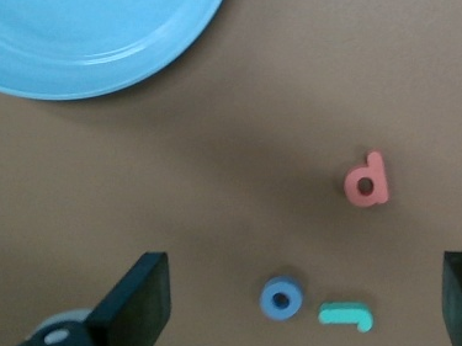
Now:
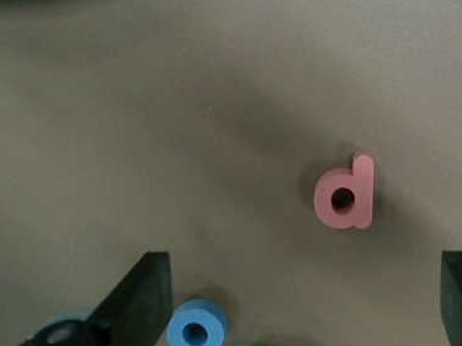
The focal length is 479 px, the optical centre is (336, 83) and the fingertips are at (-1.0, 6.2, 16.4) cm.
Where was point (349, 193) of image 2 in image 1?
[368, 180]
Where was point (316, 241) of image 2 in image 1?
[352, 219]
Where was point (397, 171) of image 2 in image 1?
[403, 160]
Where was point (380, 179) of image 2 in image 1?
[390, 166]
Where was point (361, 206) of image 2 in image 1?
[379, 187]
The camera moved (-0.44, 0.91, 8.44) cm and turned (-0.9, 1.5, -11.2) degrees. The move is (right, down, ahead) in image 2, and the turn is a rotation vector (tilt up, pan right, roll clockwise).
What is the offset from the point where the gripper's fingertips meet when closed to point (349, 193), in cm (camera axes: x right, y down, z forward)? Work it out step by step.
Same point in image 1: (368, 180)
Lens distortion: small, but the parallax is too slight for a reliable depth
Depth by eye ≈ 20.8 cm
Right of the camera = (x − centre x) × depth / focal length = (349 − 336) × 20.8 / 479 = 0.6 cm
Down from the camera = (y − centre y) × depth / focal length = (193 − 83) × 20.8 / 479 = 4.8 cm
From the fingertips = (right, down, depth) − fingertips = (0.6, 4.8, 20.8) − (-1.0, 6.2, 16.4) = (1.6, -1.4, 4.4) cm
Between the fingers? no
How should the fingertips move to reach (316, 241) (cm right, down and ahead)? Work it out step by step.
Same point in image 1: (352, 219)
Lens distortion: small
With the camera's turn undone = (352, 219) rotated by (0.9, -1.5, 11.2) degrees = (314, 210)
Shift in y = 210 − 241 = -31 px
Pixels from centre = 210 − 83 = 127 px
Depth = (focal length × move down − pixels from centre × move ahead) / shift = (479 × 0.91 − 127 × 8.44) / (-31) = (435.89 − 1071.88) / (-31) = -635.99 / (-31) = 20.5 cm
Right of the camera = (x − centre x) × depth / focal length = (316 − 336) × 20.5 / 479 = -0.9 cm
Down from the camera = (y − centre y) × depth / focal length = (241 − 83) × 20.5 / 479 = 6.8 cm
From the fingertips = (right, down, depth) − fingertips = (-0.9, 6.8, 20.5) − (-1.0, 6.2, 16.4) = (0.1, 0.6, 4.1) cm
Between the fingers? no
